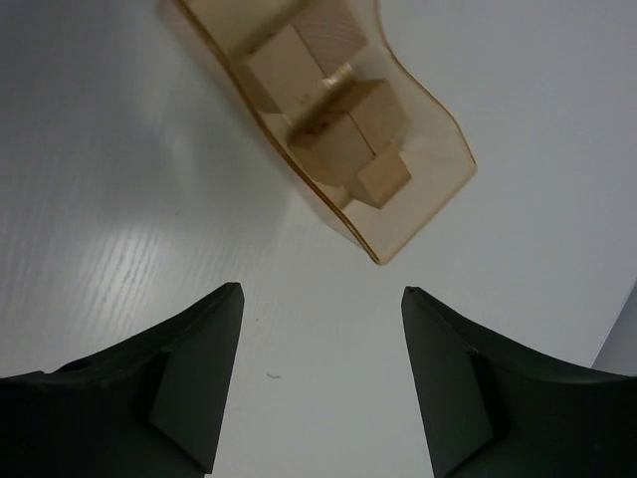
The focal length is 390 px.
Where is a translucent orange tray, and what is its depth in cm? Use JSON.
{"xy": [438, 204], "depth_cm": 29.8}
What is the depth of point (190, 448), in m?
0.096
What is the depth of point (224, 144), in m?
0.214
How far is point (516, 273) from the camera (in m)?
0.369
